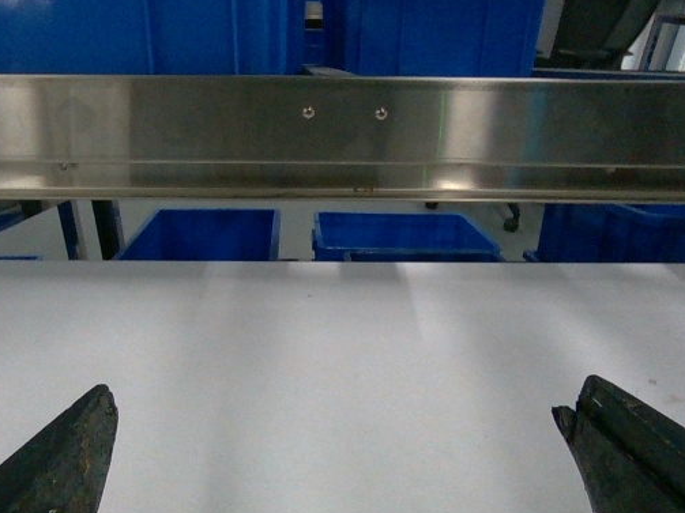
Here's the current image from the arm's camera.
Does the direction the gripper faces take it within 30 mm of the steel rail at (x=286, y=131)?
No.
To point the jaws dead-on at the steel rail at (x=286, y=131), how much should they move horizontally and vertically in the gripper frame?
Left 18 mm / down 47 mm.
